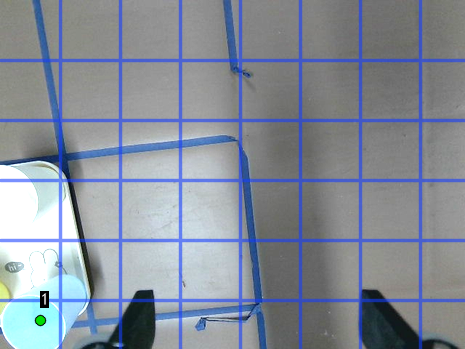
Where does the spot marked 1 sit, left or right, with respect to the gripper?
left

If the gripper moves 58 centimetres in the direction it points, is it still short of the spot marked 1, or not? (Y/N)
N

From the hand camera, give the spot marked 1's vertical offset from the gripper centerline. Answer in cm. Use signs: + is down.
16.2

